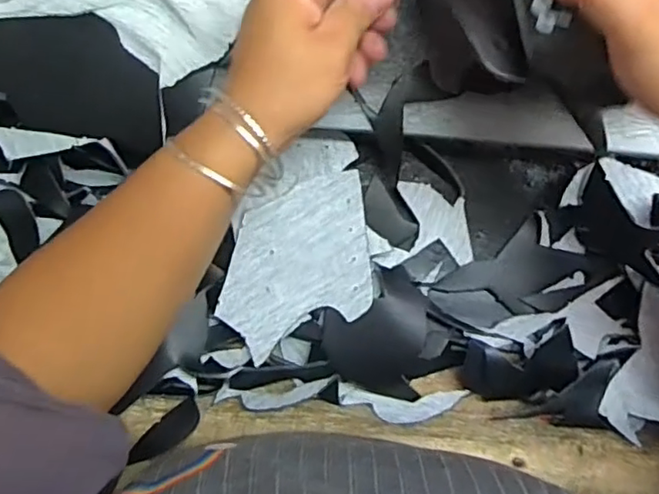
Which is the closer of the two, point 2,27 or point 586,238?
point 2,27

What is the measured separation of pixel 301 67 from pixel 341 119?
91mm

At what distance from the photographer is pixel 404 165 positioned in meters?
0.439

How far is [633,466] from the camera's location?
1.342 feet

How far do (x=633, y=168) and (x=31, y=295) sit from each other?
391mm

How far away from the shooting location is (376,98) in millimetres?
398

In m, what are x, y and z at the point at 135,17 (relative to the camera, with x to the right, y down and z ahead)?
(-0.127, -0.150, 0.391)

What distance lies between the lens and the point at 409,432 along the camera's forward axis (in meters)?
0.414

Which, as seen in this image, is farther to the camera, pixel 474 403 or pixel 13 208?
pixel 474 403

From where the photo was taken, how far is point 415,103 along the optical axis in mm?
398

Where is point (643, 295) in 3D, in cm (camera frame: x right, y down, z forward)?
(20.9, 3.3, 41.6)

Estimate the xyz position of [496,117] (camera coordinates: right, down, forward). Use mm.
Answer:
(108, -84, 402)

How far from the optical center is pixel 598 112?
0.396 meters

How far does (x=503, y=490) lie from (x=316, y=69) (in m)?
0.225

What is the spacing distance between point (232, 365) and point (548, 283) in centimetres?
22.8

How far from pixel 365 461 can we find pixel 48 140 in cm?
29.4

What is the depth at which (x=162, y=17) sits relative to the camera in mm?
391

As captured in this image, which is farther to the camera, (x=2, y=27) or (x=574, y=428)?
(x=574, y=428)

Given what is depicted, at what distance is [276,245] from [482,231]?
147 millimetres

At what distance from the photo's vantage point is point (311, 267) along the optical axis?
0.418m

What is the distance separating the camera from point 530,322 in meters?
0.424
